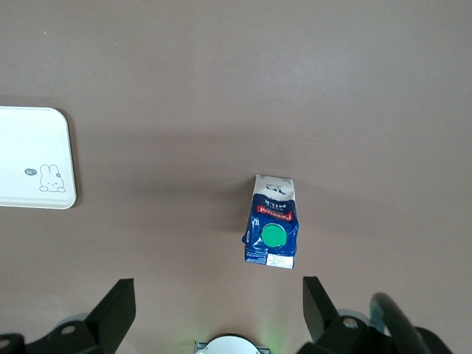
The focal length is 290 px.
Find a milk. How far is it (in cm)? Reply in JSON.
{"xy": [272, 230], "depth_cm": 40.0}
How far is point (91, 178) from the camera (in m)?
0.621
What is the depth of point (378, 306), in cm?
12.5
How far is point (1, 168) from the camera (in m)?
0.626
